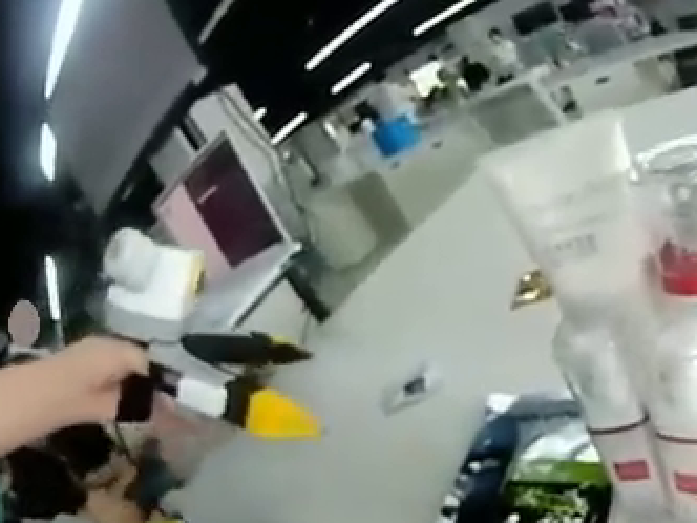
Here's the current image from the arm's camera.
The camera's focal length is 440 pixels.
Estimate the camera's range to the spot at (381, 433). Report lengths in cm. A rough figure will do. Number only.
39

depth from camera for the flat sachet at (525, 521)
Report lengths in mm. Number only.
205

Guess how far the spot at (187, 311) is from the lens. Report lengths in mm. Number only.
318

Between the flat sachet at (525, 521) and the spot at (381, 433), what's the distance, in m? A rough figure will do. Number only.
0.19

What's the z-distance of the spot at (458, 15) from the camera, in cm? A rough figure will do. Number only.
408

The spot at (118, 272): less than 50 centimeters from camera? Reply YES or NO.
YES

